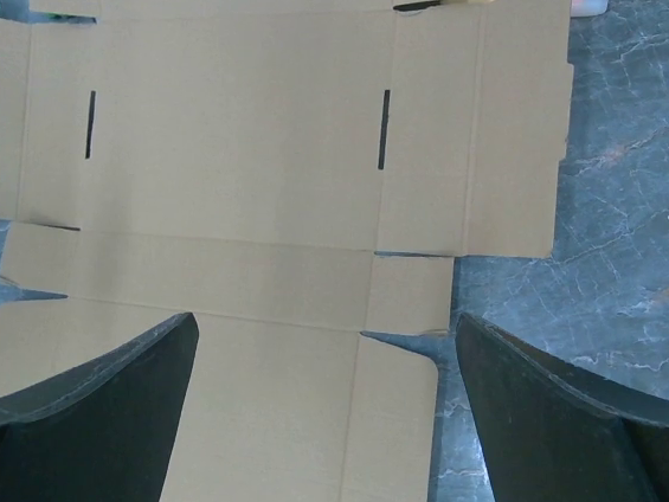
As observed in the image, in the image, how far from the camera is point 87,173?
41.3cm

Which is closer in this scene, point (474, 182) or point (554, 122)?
point (554, 122)

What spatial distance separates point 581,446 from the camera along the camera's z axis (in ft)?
0.25

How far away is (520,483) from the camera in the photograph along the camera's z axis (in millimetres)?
100

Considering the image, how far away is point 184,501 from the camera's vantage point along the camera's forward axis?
1.061 ft

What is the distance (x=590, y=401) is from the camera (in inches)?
3.09

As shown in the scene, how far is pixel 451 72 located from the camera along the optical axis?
14.03 inches

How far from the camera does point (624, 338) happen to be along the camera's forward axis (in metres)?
0.29

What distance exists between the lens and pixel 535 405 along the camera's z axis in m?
0.09

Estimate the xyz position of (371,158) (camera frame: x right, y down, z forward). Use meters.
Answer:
(0.028, -0.071, 0.356)

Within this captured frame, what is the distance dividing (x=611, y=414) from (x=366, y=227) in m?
0.28

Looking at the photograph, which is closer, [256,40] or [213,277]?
[213,277]

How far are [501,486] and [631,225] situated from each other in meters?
0.26

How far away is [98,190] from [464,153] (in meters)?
0.31

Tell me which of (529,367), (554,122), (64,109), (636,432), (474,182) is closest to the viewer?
(636,432)

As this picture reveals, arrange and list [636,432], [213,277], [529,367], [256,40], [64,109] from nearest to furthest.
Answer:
[636,432]
[529,367]
[213,277]
[256,40]
[64,109]

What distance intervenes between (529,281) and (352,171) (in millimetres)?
150

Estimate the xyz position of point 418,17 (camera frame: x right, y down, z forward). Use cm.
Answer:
(6.6, -18.2, 36.3)

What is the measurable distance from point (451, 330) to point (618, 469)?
9.84 inches

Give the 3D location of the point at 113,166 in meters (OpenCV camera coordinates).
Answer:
(-0.197, -0.075, 0.409)

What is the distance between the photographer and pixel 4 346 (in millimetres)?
385

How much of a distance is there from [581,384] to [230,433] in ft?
0.95

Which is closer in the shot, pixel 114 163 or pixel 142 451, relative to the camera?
pixel 142 451
